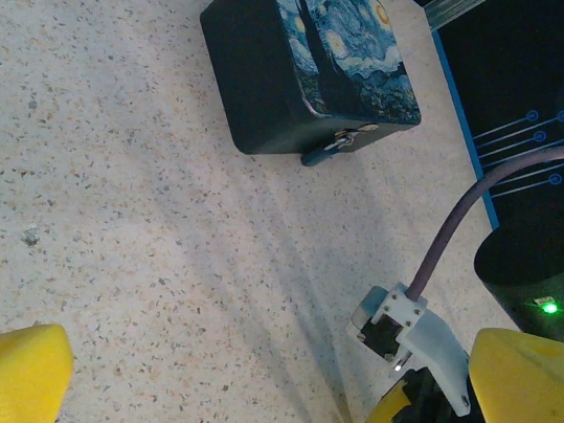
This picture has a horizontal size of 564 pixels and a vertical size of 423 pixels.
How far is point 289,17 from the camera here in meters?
0.27

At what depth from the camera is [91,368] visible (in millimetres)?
195

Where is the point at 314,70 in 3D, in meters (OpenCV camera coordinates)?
(0.022, -0.094, 0.271)

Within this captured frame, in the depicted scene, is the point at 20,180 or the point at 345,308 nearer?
the point at 20,180

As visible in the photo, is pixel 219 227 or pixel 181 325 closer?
pixel 181 325

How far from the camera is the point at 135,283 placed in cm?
22.2

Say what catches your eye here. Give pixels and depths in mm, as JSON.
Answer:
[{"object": "starry-print tin", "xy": [316, 52], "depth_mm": 279}, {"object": "tiny dark-blue padlock", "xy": [330, 149], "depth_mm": 342}]

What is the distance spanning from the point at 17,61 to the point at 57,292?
125 millimetres

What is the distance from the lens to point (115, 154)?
234mm

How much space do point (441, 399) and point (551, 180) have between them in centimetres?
55.7

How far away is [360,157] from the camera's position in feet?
1.41

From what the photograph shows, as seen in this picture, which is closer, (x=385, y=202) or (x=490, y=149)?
(x=385, y=202)

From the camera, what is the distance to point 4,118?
19.6cm

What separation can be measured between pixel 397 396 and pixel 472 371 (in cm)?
21.0

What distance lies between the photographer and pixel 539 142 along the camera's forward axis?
2.215 ft

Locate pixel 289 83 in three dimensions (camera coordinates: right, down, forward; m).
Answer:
(0.005, -0.082, 0.259)

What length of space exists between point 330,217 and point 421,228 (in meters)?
0.17

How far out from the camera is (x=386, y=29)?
0.38m
